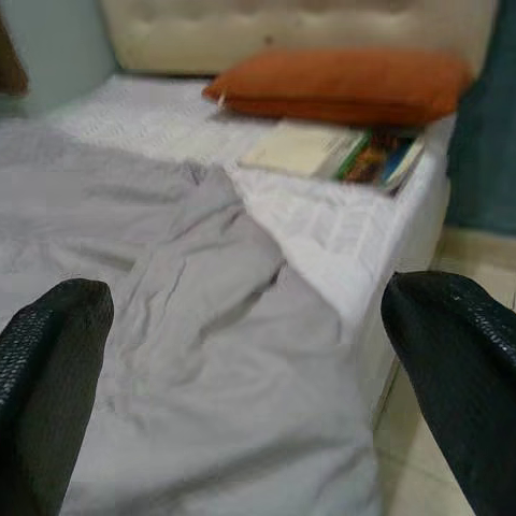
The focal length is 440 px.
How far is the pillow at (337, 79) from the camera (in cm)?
86.2
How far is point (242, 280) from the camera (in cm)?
44.7
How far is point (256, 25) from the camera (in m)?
0.99
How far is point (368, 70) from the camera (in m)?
0.78
